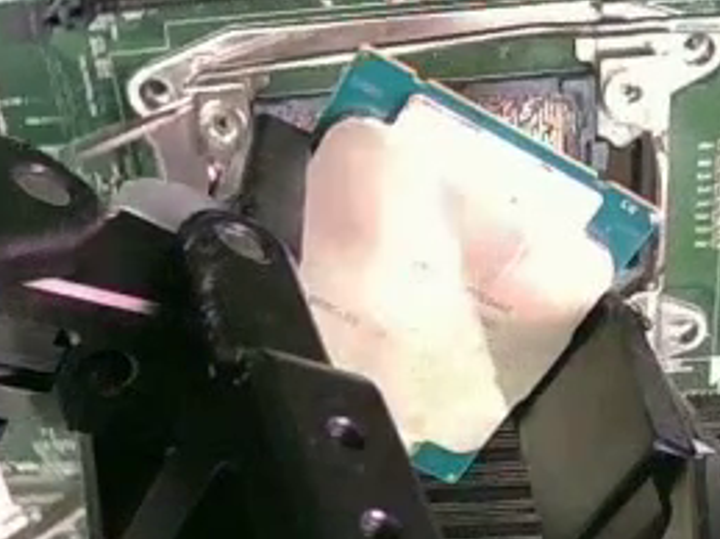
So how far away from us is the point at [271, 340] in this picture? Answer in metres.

0.10 m.

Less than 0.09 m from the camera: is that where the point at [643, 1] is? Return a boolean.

False

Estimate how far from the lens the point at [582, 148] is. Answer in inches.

8 in.

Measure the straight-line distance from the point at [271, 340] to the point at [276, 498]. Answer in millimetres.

23 mm.

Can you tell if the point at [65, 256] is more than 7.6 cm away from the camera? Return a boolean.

True

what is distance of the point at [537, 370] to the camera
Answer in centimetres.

15 cm.

